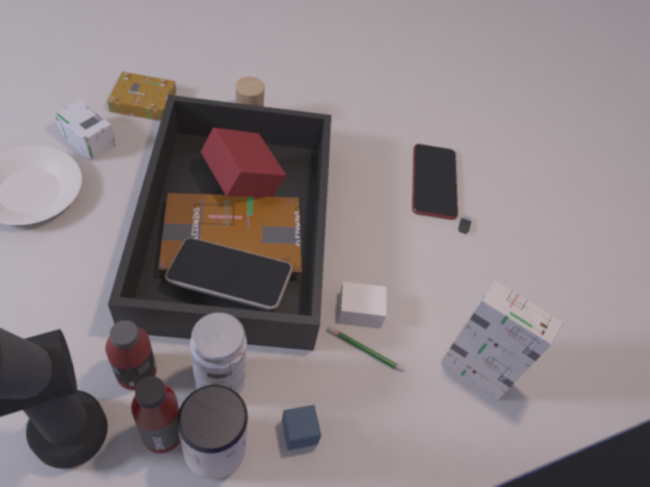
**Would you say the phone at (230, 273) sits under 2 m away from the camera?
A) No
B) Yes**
B

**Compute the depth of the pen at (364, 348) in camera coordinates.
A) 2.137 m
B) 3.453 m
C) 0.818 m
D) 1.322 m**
C

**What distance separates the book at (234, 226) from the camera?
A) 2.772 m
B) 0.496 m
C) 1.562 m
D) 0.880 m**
D

